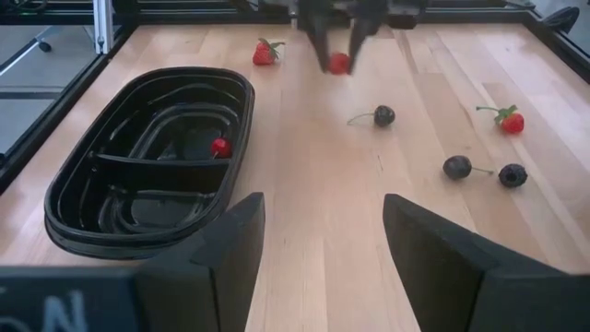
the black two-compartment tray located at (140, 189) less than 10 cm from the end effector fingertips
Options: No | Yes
No
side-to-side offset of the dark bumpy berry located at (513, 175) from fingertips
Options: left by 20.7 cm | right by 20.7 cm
right by 20.7 cm
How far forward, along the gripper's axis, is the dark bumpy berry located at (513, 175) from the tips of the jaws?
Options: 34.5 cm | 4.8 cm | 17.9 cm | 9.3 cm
17.9 cm
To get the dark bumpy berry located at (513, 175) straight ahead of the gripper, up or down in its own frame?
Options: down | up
down
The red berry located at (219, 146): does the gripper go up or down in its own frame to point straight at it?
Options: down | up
down
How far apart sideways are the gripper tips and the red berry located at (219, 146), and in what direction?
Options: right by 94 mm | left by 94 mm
left by 94 mm
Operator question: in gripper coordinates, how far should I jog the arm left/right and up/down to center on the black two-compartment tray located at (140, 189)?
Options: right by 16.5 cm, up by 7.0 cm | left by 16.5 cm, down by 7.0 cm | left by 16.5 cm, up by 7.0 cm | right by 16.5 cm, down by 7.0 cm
left by 16.5 cm, down by 7.0 cm
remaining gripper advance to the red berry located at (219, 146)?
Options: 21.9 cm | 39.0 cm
21.9 cm
